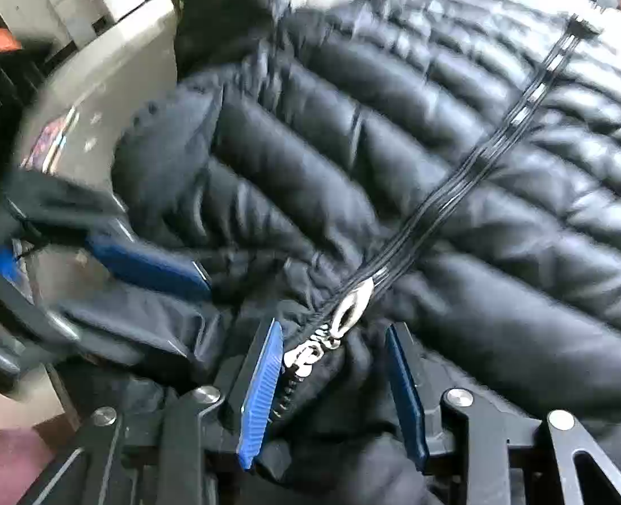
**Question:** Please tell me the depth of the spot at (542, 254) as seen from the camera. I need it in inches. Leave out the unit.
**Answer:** 5.0

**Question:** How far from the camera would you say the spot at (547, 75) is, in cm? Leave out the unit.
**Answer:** 17.5

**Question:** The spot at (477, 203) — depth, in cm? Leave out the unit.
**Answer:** 14.7

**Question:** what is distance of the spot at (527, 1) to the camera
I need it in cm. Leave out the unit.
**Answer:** 22.1

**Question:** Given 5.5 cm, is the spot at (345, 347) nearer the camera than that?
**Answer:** No

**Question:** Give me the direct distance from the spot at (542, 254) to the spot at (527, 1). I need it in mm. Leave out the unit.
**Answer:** 282

